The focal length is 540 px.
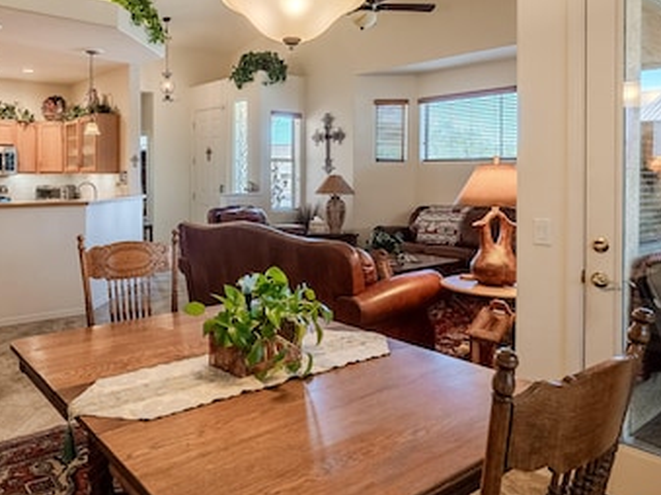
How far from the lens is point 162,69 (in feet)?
26.4

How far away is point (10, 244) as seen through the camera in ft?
14.3

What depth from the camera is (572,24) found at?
2.38 m

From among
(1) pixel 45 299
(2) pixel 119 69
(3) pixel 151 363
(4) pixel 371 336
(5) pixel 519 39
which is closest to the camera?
(3) pixel 151 363

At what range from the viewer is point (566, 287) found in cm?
256

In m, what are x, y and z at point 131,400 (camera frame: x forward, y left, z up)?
(1.40, 0.52, -0.40)

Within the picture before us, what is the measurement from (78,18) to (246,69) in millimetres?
3647

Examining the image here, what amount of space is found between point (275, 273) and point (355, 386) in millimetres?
394

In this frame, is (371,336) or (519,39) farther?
(519,39)

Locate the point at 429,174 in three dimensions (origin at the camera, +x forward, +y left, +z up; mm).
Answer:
(7477, -1257, 1000)

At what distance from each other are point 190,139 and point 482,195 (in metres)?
6.23

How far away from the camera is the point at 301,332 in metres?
1.69

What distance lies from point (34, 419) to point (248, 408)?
6.68 ft

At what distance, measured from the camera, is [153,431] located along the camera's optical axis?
127 centimetres

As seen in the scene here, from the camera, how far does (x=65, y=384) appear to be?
1.48m

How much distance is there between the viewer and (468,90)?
696 cm

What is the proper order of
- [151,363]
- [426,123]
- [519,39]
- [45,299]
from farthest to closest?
1. [426,123]
2. [45,299]
3. [519,39]
4. [151,363]

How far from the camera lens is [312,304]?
1726mm

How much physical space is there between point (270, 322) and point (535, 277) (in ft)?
4.90

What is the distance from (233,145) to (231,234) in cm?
409

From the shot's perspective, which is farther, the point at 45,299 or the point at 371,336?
the point at 45,299

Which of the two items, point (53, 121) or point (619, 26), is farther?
point (53, 121)

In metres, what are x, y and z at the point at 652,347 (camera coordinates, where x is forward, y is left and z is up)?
(2.45, -1.22, -0.37)
